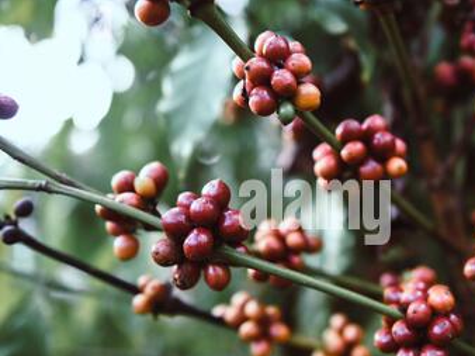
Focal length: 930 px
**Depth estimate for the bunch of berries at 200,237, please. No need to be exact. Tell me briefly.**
I'd say 37 centimeters.

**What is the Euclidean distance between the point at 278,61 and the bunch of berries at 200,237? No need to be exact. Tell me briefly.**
They're about 8 centimeters apart.

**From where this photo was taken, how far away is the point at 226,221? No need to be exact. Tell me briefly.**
About 38 centimeters from the camera.

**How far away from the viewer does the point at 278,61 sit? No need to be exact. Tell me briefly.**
Looks like 38 centimeters.

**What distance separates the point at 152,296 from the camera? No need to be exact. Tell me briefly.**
Around 45 centimeters.

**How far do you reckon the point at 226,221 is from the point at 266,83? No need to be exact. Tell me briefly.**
6 centimeters or so.

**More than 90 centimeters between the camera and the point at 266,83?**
no

